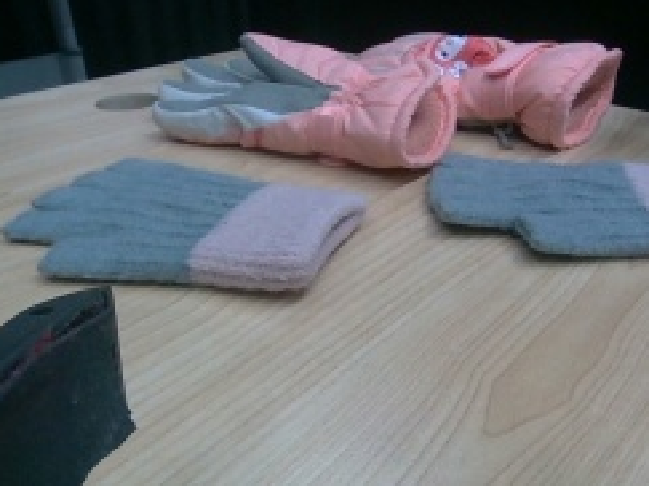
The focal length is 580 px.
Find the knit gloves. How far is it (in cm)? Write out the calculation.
Location: (182, 228)
Endpoints: (18, 213), (351, 234)
Span in pixels = √((351 − 18)² + (234 − 213)²) = 334 px
Actual span ≈ 16.1 cm
Distance from the camera = focal length × actual span / span in pixels = 580 × 16.1 / 334 = 28.0 cm
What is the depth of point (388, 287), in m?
0.24
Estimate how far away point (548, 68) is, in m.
0.35
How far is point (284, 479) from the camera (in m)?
0.16
